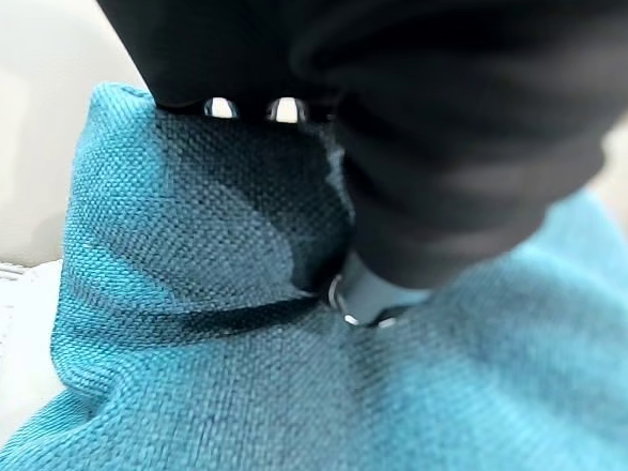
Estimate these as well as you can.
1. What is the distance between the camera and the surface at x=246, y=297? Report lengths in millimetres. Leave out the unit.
103
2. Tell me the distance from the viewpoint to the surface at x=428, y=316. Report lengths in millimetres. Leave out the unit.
120
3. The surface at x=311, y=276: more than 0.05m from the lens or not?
yes
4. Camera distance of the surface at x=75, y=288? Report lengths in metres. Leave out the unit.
0.102
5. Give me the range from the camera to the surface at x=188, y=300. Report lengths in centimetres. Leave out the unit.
10.0
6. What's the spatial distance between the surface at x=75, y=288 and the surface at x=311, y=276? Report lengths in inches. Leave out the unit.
2.9
